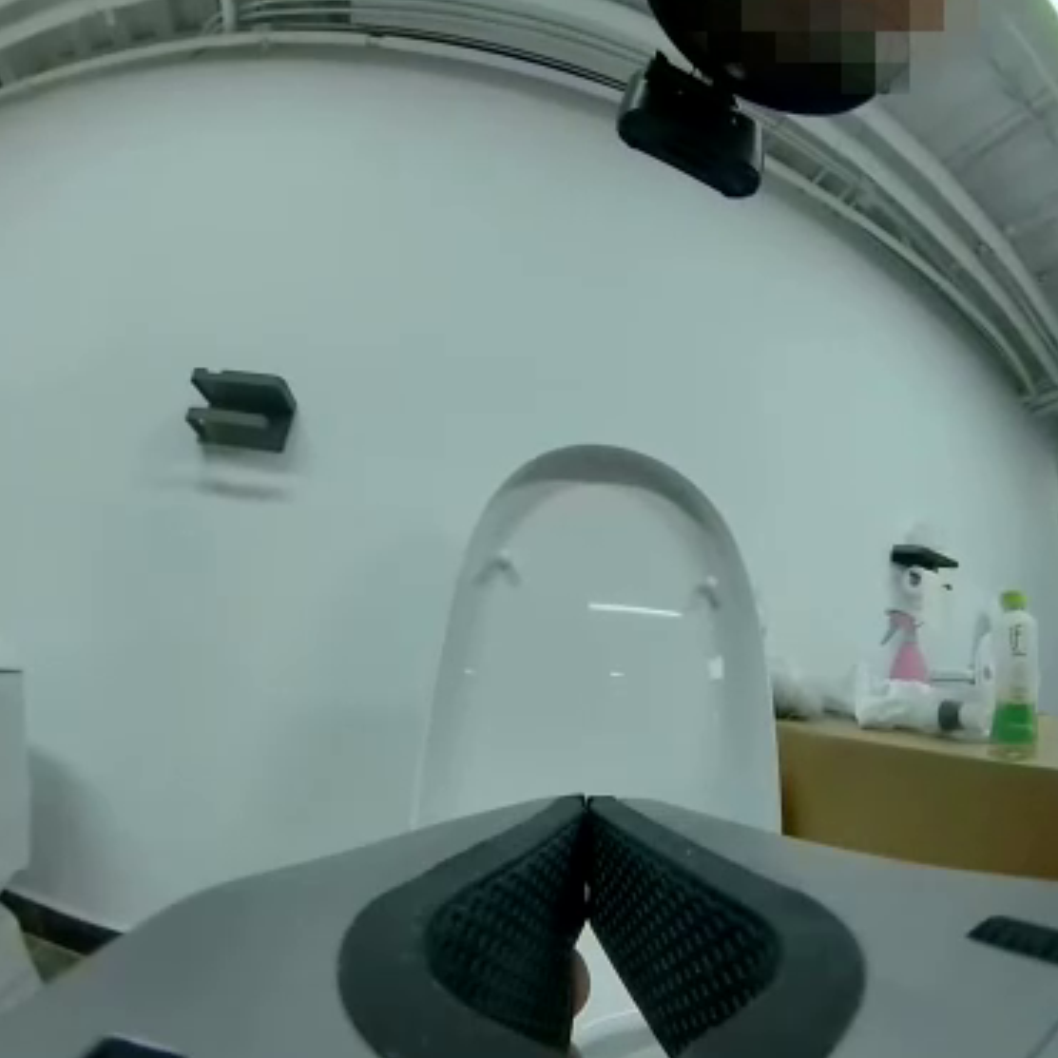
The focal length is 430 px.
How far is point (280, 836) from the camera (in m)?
0.579
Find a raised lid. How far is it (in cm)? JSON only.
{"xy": [600, 637], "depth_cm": 50.3}
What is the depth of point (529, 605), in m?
0.491
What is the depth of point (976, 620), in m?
1.392
